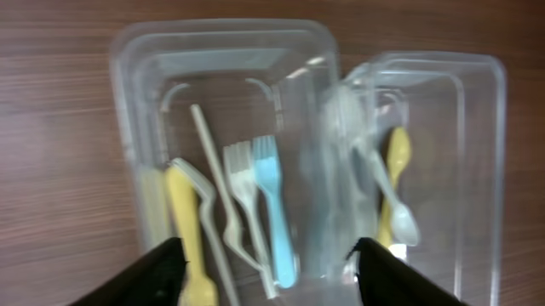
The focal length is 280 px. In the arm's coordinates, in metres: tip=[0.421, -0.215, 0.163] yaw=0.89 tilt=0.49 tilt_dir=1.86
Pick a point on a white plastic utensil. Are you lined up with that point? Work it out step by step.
White plastic utensil: pixel (237, 161)
Spot straight below the gripper: (218, 178)
Error right in the picture ≈ 0.017 m
Error up in the picture ≈ 0.017 m
Picture right, in the arm's axes = (cos(yaw), sin(yaw)) = (cos(0.89), sin(0.89)) = (0.629, 0.777)
Picture up, in the arm's axes = (-sin(yaw), cos(yaw)) = (-0.777, 0.629)
Move = error right · picture right + error up · picture up = 0.017 · (0.629, 0.777) + 0.017 · (-0.777, 0.629) = (-0.003, 0.024) m
Target = tip + move = (0.421, -0.215) + (-0.003, 0.024) = (0.418, -0.191) m
Length of the move = √((-0.003)² + 0.024²) = 0.024 m
Lined up (within 0.02 m)? 0.024 ≥ 0.02, so no
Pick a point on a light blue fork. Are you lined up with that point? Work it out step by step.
Light blue fork: pixel (266, 152)
Spot straight below the gripper: (218, 178)
Error right in the picture ≈ 0.047 m
Error up in the picture ≈ 0.025 m
Picture right, in the arm's axes = (cos(yaw), sin(yaw)) = (cos(0.89), sin(0.89)) = (0.629, 0.777)
Picture up, in the arm's axes = (-sin(yaw), cos(yaw)) = (-0.777, 0.629)
Move = error right · picture right + error up · picture up = 0.047 · (0.629, 0.777) + 0.025 · (-0.777, 0.629) = (0.010, 0.052) m
Target = tip + move = (0.421, -0.215) + (0.010, 0.052) = (0.431, -0.163) m
Length of the move = √(0.010² + 0.052²) = 0.053 m
Lined up (within 0.02 m)? 0.053 ≥ 0.02, so no
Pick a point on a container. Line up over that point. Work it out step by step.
Container: pixel (249, 67)
Spot straight below the gripper: (218, 178)
Error right in the picture ≈ 0.028 m
Error up in the picture ≈ 0.105 m
Picture right, in the arm's axes = (cos(yaw), sin(yaw)) = (cos(0.89), sin(0.89)) = (0.629, 0.777)
Picture up, in the arm's axes = (-sin(yaw), cos(yaw)) = (-0.777, 0.629)
Move = error right · picture right + error up · picture up = 0.028 · (0.629, 0.777) + 0.105 · (-0.777, 0.629) = (-0.064, 0.088) m
Target = tip + move = (0.421, -0.215) + (-0.064, 0.088) = (0.357, -0.127) m
Length of the move = √((-0.064)² + 0.088²) = 0.109 m
Lined up before moving (within 0.02 m)? 0.109 ≥ 0.02, so no
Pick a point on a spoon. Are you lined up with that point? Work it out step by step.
Spoon: pixel (404, 225)
Spot straight below the gripper: (218, 178)
Error right in the picture ≈ 0.204 m
Error up in the picture ≈ -0.058 m
Picture right, in the arm's axes = (cos(yaw), sin(yaw)) = (cos(0.89), sin(0.89)) = (0.629, 0.777)
Picture up, in the arm's axes = (-sin(yaw), cos(yaw)) = (-0.777, 0.629)
Move = error right · picture right + error up · picture up = 0.204 · (0.629, 0.777) + (-0.058) · (-0.777, 0.629) = (0.173, 0.122) m
Target = tip + move = (0.421, -0.215) + (0.173, 0.122) = (0.594, -0.093) m
Length of the move = √(0.173² + 0.122²) = 0.212 m
Lined up (within 0.02 m)? 0.212 ≥ 0.02, so no
